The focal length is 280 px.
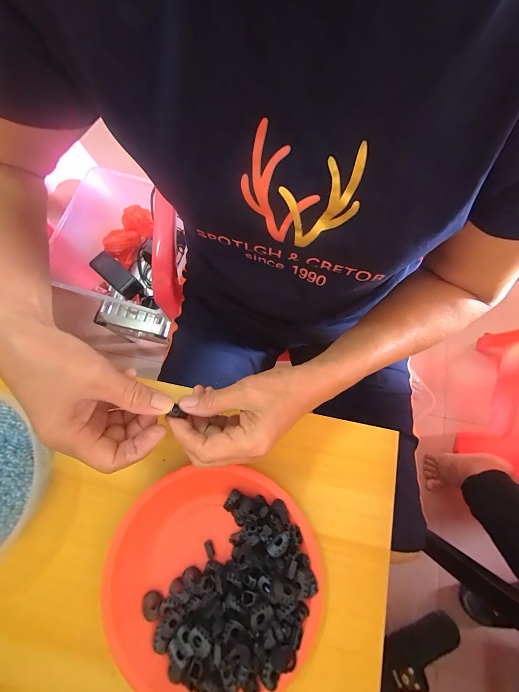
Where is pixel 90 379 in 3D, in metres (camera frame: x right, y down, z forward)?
(-0.117, 0.023, 0.192)

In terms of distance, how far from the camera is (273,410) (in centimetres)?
23.2

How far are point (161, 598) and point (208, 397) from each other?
0.210m

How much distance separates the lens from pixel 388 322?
297mm

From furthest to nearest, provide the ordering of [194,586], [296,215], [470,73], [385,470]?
[385,470], [194,586], [296,215], [470,73]

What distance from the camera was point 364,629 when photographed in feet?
0.859

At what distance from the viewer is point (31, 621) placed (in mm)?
277

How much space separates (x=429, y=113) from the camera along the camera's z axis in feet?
0.458

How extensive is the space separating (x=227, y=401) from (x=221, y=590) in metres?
0.179

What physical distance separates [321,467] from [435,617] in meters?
0.760

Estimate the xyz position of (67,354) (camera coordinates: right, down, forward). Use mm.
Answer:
(-134, 6, 194)

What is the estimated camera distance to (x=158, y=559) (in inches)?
10.99

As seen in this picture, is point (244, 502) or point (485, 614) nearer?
point (244, 502)

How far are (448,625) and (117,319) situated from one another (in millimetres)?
1109

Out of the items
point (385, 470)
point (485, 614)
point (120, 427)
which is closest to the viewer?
point (120, 427)

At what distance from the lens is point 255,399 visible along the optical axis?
23.3cm

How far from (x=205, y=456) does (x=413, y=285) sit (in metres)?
0.280

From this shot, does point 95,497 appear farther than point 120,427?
Yes

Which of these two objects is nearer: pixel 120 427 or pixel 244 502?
pixel 120 427

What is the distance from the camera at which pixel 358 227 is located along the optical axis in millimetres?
200

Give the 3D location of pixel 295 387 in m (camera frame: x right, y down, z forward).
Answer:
(0.032, 0.037, 0.248)

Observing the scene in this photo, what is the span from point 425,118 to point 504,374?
0.859m

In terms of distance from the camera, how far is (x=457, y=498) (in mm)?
635
